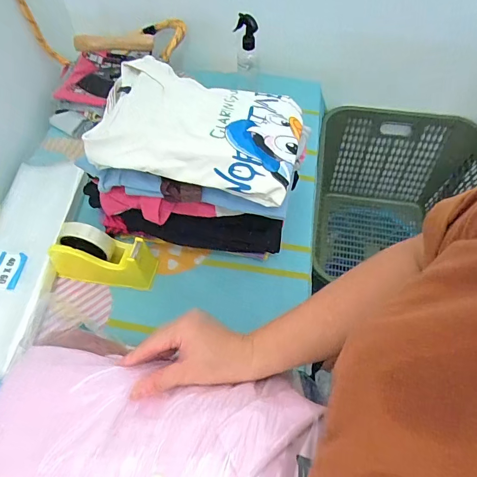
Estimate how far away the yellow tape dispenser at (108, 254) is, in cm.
61.3
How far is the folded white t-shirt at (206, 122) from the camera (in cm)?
58.2
